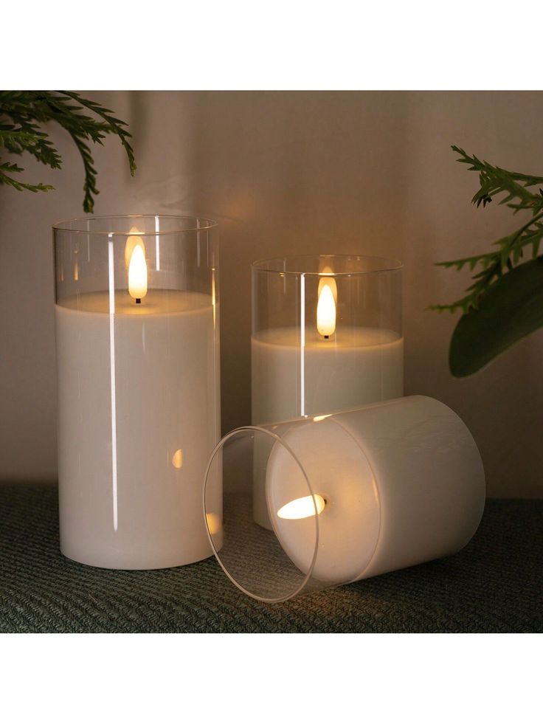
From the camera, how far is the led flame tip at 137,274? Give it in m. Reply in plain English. In camera coordinates, the led flame tip at 137,274 has a depth of 0.612 m.
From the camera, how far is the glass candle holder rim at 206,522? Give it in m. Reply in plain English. In camera coordinates, the glass candle holder rim at 206,522 has a depth of 0.603 m.
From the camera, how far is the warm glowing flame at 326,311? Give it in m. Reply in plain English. In camera coordinates, the warm glowing flame at 326,311 has a depth of 0.639 m.
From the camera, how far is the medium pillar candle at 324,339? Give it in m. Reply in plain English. In camera coordinates, the medium pillar candle at 324,339 has a depth of 0.640 m.
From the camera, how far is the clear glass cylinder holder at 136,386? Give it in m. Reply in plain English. In camera coordinates, the clear glass cylinder holder at 136,386 has a depth of 0.608 m.
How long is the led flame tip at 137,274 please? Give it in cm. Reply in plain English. Along its longest axis, the led flame tip at 137,274 measures 2.4 cm.
